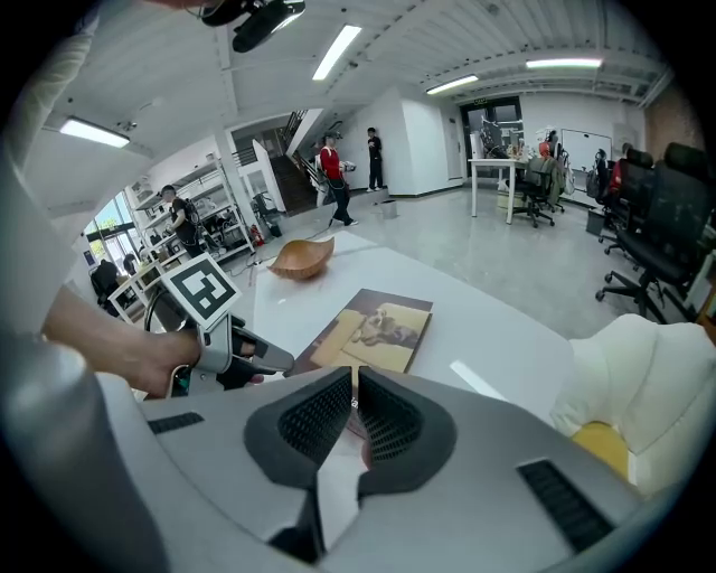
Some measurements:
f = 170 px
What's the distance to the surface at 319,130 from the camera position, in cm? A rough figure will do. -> around 434 centimetres
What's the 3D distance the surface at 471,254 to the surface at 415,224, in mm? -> around 1060 millimetres
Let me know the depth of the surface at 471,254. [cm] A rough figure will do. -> around 126 centimetres
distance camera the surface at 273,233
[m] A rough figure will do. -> around 3.41 metres
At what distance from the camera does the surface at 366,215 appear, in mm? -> around 3094 millimetres
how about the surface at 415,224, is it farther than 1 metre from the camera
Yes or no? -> yes
